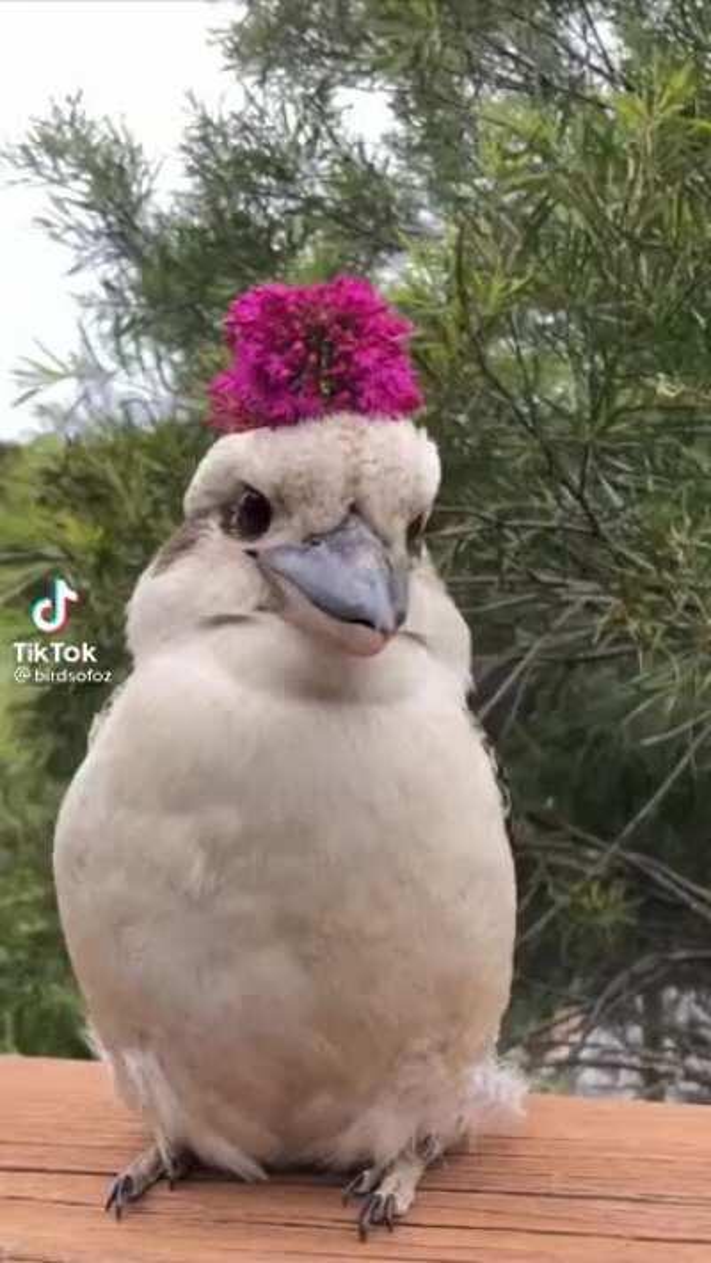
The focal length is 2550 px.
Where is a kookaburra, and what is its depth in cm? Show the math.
Pixel: (297, 789)
Opposite edges: (283, 1166), (304, 292)
Size in pixels = √((304 − 283)² + (1166 − 292)²) = 874 px
Actual size ≈ 27.1 cm
Distance = focal length × actual size / size in pixels = 2550 × 27.1 / 874 = 79.1 cm
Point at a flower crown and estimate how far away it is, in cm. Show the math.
Pixel: (313, 357)
Opposite edges: (212, 381), (406, 343)
Size in pixels = √((406 − 212)² + (381 − 343)²) = 198 px
Actual size ≈ 6.0 cm
Distance = focal length × actual size / size in pixels = 2550 × 6.0 / 198 = 77.3 cm
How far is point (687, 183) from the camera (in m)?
1.05
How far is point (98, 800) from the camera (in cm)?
80.5
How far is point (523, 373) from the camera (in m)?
1.06
